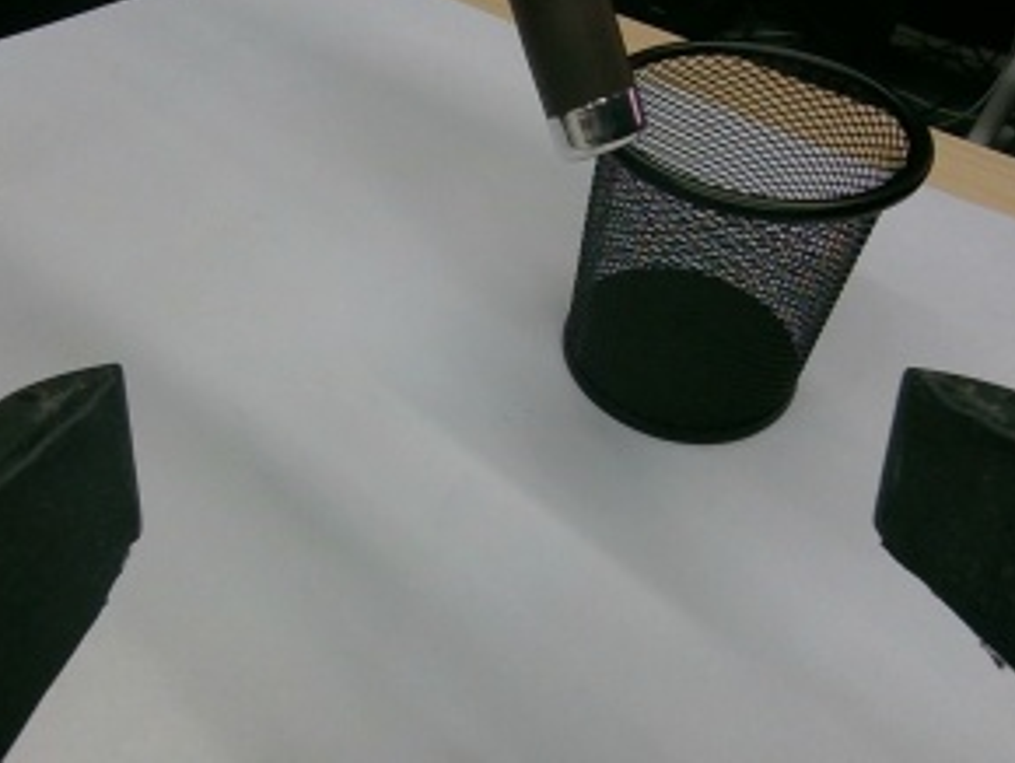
For my lab report, what is the width of the pen cup at x=740, y=201? No need to be exact.
7 cm.
distance from camera to the pen cup at x=740, y=201? No need to be exact.
18 cm.
What's the span of the pen cup at x=740, y=201 along its longest direction? No need to be exact.
13 cm.
